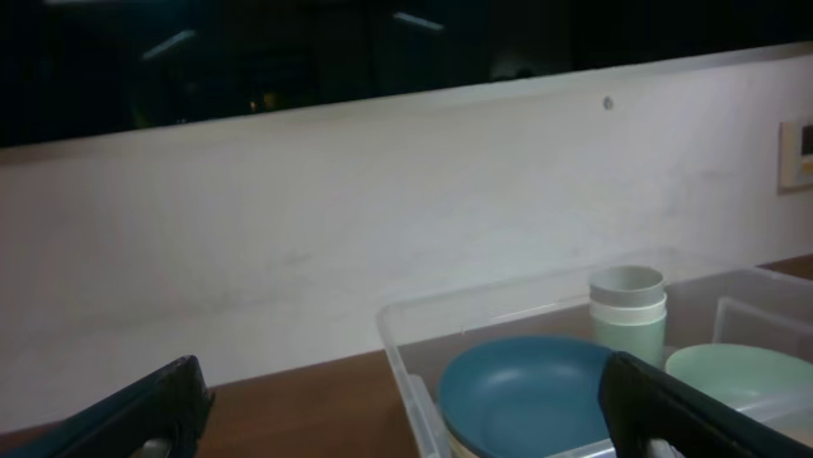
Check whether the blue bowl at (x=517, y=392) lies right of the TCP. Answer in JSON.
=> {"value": true}
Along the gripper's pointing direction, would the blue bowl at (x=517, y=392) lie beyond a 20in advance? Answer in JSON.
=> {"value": false}
